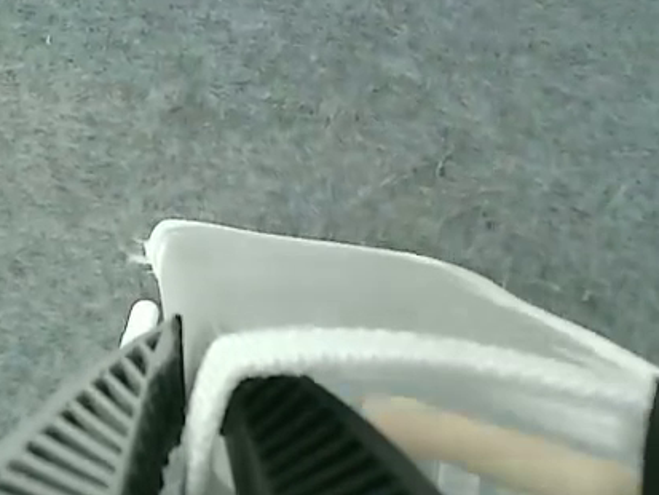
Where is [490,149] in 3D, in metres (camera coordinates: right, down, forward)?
(0.072, -0.044, 0.335)

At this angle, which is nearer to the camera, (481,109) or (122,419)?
(122,419)

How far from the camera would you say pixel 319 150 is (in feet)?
1.04

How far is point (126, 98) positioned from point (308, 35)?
91mm

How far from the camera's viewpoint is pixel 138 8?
12.92 inches

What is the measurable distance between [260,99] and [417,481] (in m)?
0.25

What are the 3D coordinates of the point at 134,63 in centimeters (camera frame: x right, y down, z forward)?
(-8.7, -8.3, 31.7)

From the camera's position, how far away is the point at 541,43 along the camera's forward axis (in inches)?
14.35

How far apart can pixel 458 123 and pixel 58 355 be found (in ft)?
0.66

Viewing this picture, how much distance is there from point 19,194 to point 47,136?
29 millimetres

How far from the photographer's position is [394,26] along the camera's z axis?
0.35 metres

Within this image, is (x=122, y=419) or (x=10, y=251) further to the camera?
(x=10, y=251)

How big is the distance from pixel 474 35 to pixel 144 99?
16.2 cm

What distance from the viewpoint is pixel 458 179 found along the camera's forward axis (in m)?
0.33

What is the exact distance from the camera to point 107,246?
28.3cm

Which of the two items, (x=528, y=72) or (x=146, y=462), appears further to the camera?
(x=528, y=72)

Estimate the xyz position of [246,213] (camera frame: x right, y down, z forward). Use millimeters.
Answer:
(-35, -14, 300)

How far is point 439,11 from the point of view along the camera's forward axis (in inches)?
14.18

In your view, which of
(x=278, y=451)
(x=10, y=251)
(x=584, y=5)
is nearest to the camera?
(x=278, y=451)

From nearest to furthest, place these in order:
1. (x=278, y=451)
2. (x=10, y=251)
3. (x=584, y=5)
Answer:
(x=278, y=451) < (x=10, y=251) < (x=584, y=5)

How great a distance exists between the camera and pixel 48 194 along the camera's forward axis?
0.29m

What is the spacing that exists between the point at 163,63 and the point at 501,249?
0.17 metres

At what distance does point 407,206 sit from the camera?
1.036ft
